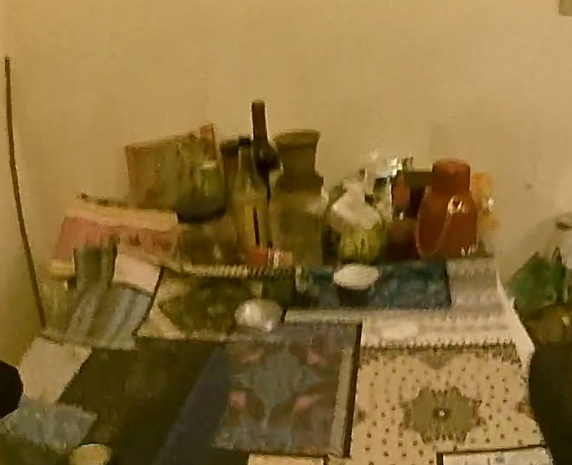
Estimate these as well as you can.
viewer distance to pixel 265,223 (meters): 0.96
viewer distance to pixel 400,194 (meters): 0.86
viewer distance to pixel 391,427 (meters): 0.56
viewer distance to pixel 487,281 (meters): 0.80
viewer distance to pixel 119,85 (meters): 1.14
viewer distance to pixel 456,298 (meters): 0.78
